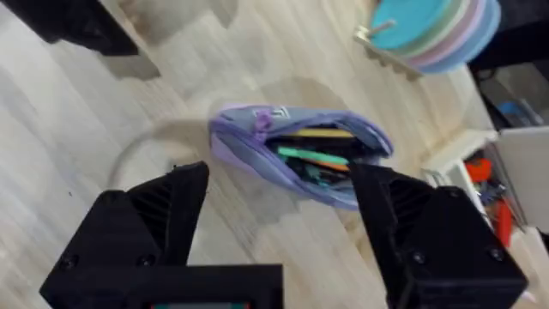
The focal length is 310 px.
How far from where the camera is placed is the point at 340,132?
40.7cm

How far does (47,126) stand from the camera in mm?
346

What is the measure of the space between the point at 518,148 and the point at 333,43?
0.305 metres

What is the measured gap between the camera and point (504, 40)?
1.250 meters

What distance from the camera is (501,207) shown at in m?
0.504

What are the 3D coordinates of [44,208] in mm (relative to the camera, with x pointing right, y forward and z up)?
(-263, 352, -65)

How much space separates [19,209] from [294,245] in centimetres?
33.1

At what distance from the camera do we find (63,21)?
20.4 cm

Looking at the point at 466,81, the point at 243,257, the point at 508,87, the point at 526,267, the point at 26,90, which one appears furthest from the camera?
the point at 508,87

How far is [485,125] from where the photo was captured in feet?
1.724

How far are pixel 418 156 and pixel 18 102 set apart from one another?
52.5 centimetres

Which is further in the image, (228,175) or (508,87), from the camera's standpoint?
(508,87)

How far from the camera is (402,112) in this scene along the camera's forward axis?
47.7 centimetres

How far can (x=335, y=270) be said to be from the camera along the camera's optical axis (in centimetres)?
46.4

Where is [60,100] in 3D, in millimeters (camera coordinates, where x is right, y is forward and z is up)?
(-242, 348, 55)

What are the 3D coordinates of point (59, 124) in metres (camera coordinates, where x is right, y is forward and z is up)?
(-0.244, 0.349, 0.029)

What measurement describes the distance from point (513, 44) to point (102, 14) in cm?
147.1

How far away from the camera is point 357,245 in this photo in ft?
1.545

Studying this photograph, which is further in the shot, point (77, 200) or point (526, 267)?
point (526, 267)

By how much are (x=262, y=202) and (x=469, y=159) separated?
324 millimetres

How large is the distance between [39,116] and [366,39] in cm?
41.1

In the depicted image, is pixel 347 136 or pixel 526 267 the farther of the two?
pixel 526 267

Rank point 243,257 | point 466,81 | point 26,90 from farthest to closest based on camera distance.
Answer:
point 466,81 > point 243,257 > point 26,90
